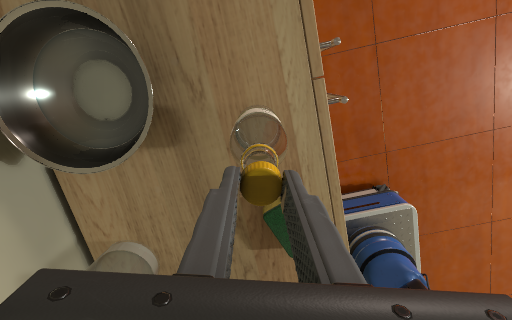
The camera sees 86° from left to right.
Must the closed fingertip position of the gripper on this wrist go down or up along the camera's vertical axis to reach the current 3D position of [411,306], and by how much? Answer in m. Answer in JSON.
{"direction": "down", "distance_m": 0.020}

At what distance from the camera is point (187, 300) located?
0.07 metres

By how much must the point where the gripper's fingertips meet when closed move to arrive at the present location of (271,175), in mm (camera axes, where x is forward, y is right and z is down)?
(-14, 7, -6)

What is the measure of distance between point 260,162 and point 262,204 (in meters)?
0.03

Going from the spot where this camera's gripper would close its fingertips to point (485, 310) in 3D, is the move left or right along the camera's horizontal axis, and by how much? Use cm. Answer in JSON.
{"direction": "right", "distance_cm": 5.5}

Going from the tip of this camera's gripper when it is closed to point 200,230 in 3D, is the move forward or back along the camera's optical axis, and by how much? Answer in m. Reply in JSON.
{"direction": "back", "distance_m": 0.091}

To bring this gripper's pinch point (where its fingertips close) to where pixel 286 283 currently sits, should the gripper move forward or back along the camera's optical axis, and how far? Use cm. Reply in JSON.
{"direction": "back", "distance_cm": 13.3}

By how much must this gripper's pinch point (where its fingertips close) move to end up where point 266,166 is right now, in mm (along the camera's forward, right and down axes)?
(-12, 4, -13)

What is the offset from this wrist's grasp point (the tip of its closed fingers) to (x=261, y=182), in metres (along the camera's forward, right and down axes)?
(-0.012, 0.000, -0.001)

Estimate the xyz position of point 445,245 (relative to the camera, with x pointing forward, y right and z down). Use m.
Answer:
(1.409, 0.963, 0.434)

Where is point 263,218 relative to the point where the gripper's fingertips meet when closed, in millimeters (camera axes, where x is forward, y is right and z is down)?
(231, 8, 75)

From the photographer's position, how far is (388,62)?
116.0 centimetres

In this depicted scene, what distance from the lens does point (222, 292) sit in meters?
0.07

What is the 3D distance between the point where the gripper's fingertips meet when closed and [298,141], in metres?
0.24

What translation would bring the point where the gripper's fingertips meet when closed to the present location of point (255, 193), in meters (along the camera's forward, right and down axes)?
(-0.010, -0.004, 0.007)

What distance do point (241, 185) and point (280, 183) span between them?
0.090 feet

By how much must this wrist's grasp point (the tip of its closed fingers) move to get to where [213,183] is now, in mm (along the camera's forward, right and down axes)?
(248, -73, 21)

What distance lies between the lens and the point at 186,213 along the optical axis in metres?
0.47

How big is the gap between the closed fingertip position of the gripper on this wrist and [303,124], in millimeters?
242

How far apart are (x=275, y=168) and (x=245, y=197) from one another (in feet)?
0.10
